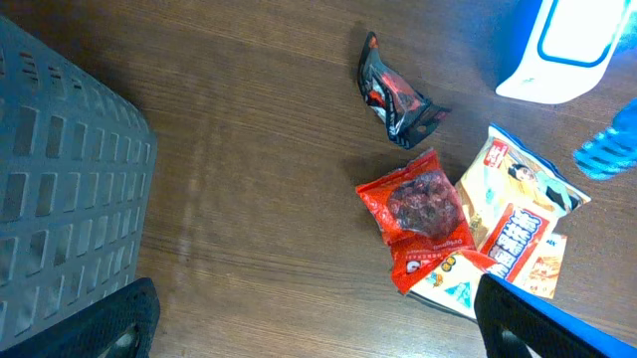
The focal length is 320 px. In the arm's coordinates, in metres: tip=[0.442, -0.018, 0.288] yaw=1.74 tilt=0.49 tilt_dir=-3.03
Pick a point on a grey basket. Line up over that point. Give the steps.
Grey basket: pixel (78, 142)
Spot straight below the gripper: (309, 214)
Offset right in the image: about -0.161 m
Offset up in the image: about 0.060 m
Image right, in the arm's axes = (cos(yaw), sin(yaw)) = (cos(1.74), sin(1.74)) = (-0.168, 0.986)
Image up, in the arm's axes = (-sin(yaw), cos(yaw)) = (-0.986, -0.168)
Move = offset right * image right + offset up * image up = -0.161 * (-0.168, 0.986) + 0.060 * (-0.986, -0.168) = (-0.032, -0.169) m
Target = tip + move = (0.442, -0.018) + (-0.032, -0.169) = (0.410, -0.187) m
Distance to move = sqrt((-0.032)^2 + (-0.169)^2) = 0.172 m
Lined up before the move (within 0.02 m)? 0.172 >= 0.02, so no
